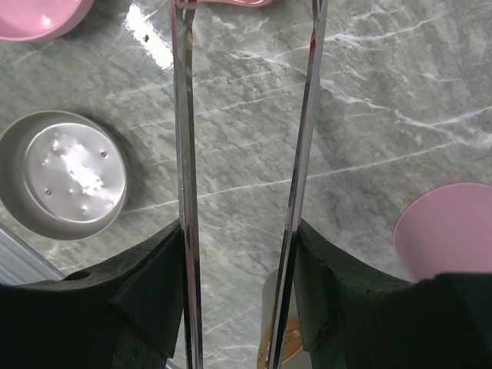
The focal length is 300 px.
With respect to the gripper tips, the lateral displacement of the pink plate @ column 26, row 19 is fifteen centimetres to the left.
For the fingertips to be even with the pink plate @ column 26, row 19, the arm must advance fourteen centimetres.
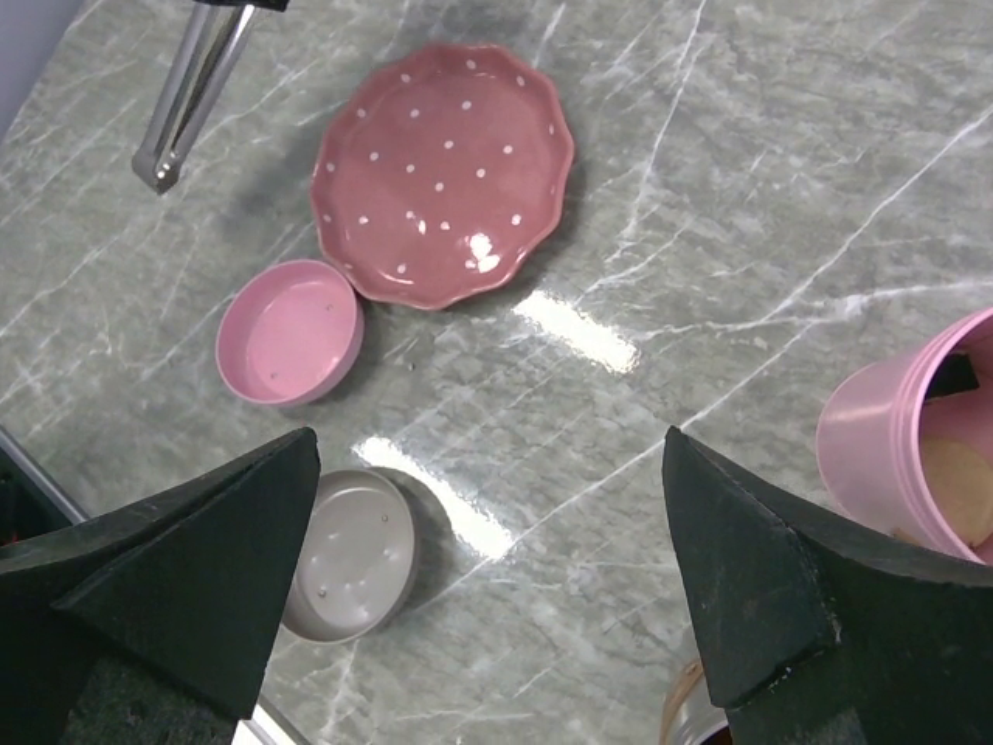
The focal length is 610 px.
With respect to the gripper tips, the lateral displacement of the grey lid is ten centimetres to the left.
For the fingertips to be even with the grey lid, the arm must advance eight centimetres.
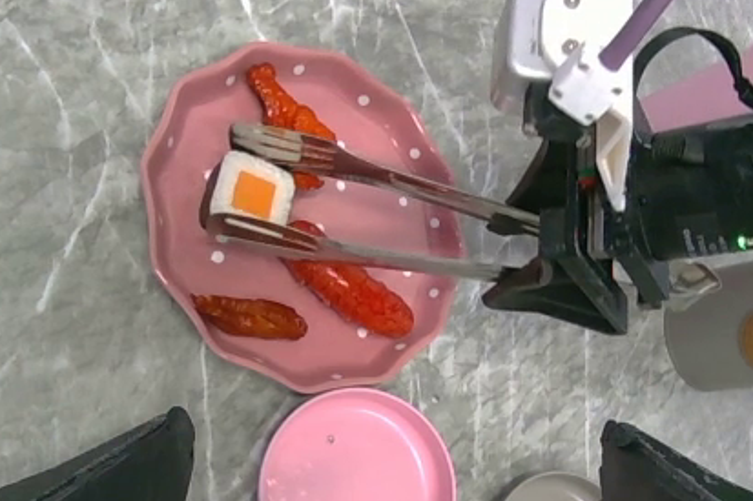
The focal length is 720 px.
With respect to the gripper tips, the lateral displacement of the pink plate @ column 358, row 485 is three centimetres to the left.
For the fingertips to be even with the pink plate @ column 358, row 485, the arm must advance twelve centimetres.
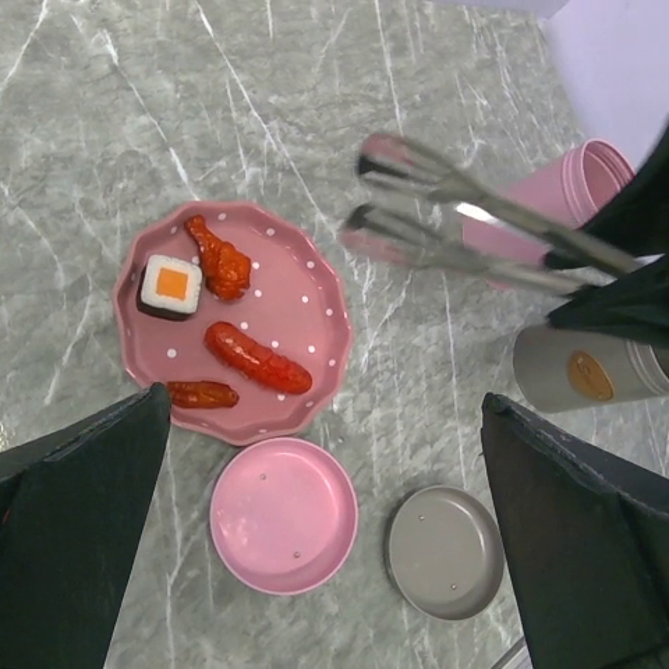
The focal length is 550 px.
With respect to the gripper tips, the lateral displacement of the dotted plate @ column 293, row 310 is four centimetres to the left.
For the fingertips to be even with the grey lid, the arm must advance nine centimetres.
